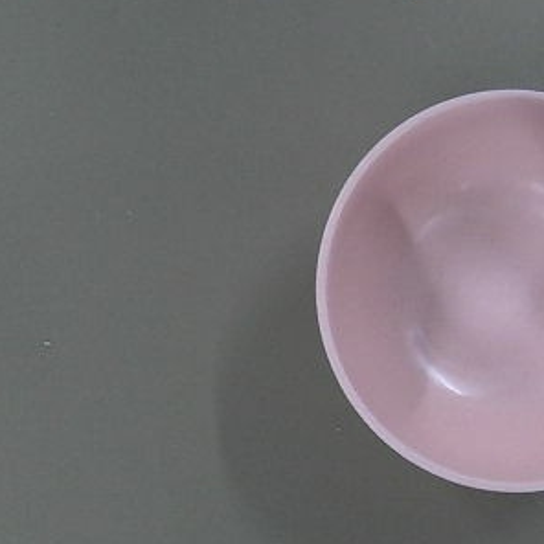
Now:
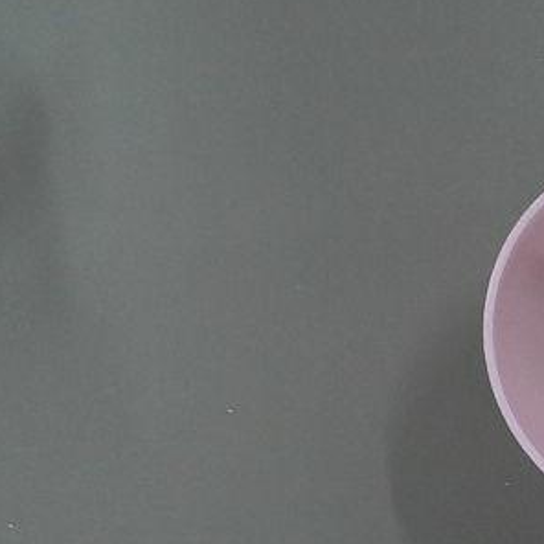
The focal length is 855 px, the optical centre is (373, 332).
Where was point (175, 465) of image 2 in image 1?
out of view
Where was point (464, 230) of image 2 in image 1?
[309, 164]
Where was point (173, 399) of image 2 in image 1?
out of view
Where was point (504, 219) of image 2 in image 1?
[352, 156]
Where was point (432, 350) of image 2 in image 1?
[269, 289]
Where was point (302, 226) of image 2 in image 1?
[133, 147]
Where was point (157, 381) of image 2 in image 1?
out of view
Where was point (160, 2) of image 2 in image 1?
out of view
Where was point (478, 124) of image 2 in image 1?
[331, 50]
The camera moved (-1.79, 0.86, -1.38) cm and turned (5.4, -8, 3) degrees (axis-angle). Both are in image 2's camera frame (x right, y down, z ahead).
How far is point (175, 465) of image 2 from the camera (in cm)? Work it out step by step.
In image 1: out of view, so can't triangulate
Estimated depth ≈ 34.4 cm
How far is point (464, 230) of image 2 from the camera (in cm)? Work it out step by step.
In image 1: (309, 164)
Lens distortion: small
Without the rotation = (309, 164) rotated by (-5.4, 8, -3) degrees = (422, 247)
Disparity in x = 422 − 464 = -42 px
Pixels from centre = 422 − 373 = 49 px
Depth = (focal length × move right − pixels from centre × move ahead) / disparity = (855 × (-1.79) − 49 × (-1.38)) / (-42) = (-1530.45 − (-67.62)) / (-42) = -1462.83 / (-42) = 34.8 cm
